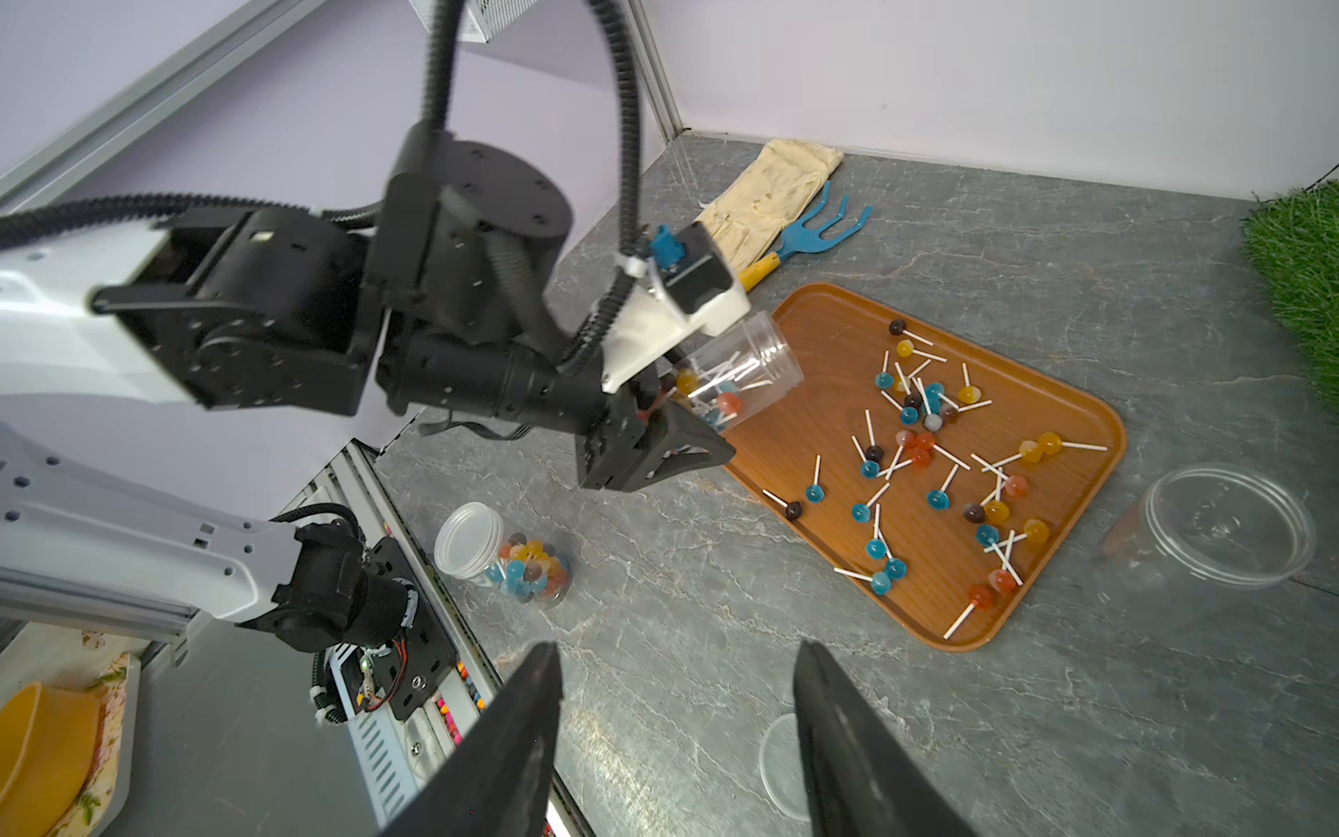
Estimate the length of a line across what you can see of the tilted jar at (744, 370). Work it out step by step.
Actual size ≈ 6.5 cm
Opposite edges: (690, 405), (787, 343)
Size in the image = √((787 − 690)² + (405 − 343)²) = 115 px
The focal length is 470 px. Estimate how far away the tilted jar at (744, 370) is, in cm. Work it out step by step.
Depth = focal length × actual size ÷ size in the image = 470 × 6.5 ÷ 115 = 26.6 cm
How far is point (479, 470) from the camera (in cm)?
57.6
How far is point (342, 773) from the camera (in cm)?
43.3
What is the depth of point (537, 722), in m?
0.079
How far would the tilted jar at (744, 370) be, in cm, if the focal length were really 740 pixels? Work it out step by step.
Depth = focal length × actual size ÷ size in the image = 740 × 6.5 ÷ 115 = 41.8 cm
